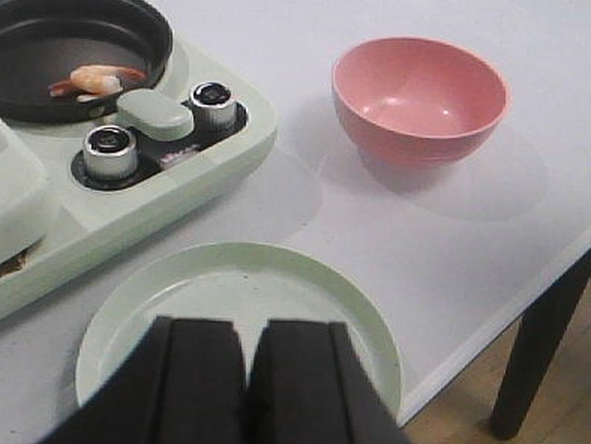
Q: i need the depth for the surface at (251, 113)
Reply in plain English.
A: That's 20.7 inches.
Q: Taking depth into account, what's the distance between the empty green plate at (221, 306) and the surface at (540, 267)? Reply in plain English.
A: Roughly 9.0 inches.
Q: I want to know how far the empty green plate at (221, 306) is from the camera. Reply in plain English.
A: Approximately 18.5 inches.
